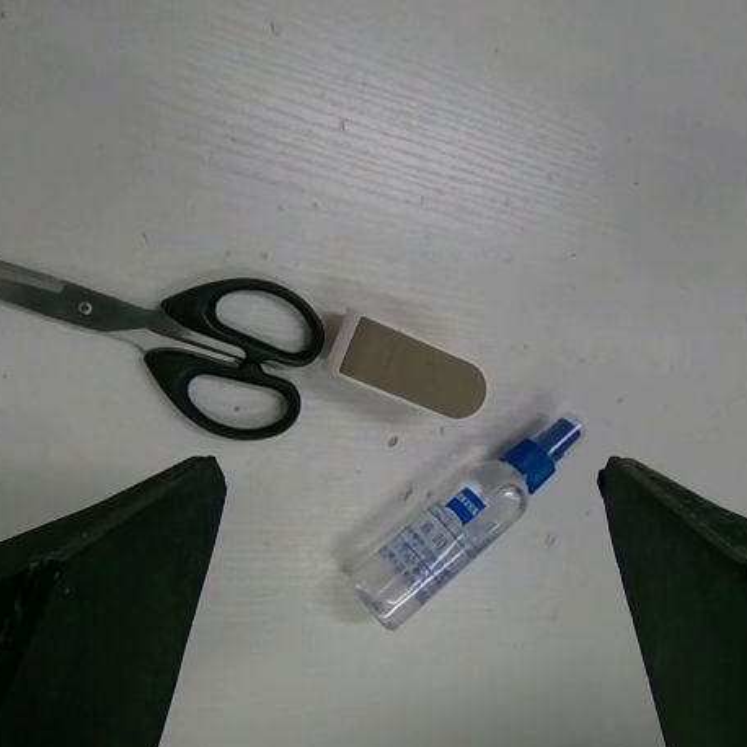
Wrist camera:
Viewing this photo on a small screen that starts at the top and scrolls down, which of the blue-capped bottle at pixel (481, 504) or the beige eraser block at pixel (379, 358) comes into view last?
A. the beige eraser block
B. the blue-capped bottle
B. the blue-capped bottle
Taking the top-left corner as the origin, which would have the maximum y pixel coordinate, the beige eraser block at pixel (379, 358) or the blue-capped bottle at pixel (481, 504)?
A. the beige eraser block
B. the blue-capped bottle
B. the blue-capped bottle
